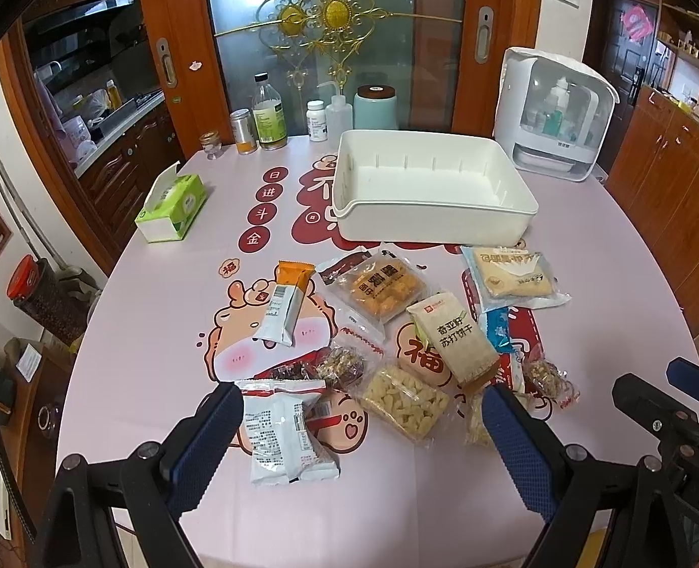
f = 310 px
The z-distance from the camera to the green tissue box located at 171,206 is 478 mm.
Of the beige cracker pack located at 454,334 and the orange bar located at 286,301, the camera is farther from the orange bar.
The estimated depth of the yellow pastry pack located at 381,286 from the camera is 370 mm.
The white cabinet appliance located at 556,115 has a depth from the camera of 498 mm.
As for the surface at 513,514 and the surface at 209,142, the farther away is the surface at 209,142.
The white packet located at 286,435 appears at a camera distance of 261 mm.
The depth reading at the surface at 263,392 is 289 mm.
